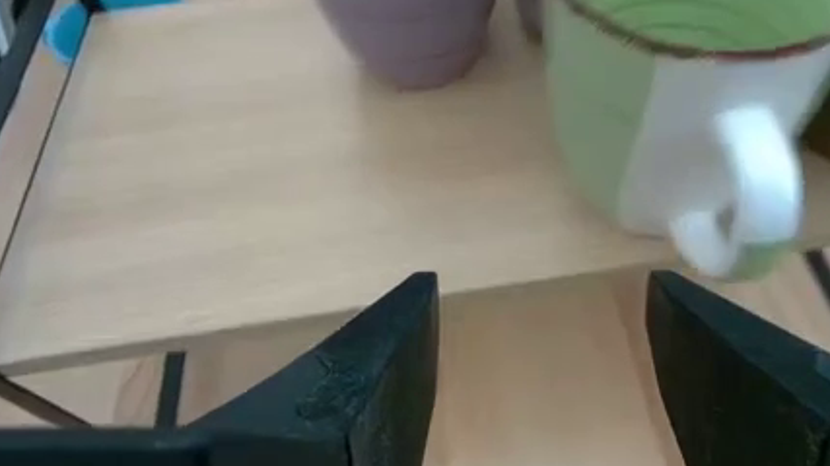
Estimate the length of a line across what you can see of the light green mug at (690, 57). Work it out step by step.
Real size ≈ 7.7 cm
Edge pixels: (544, 7), (816, 101)
Apparent size = √((816 - 544)² + (101 - 7)²) = 288 px
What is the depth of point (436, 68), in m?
0.285
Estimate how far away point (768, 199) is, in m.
0.151
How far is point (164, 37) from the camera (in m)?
0.320
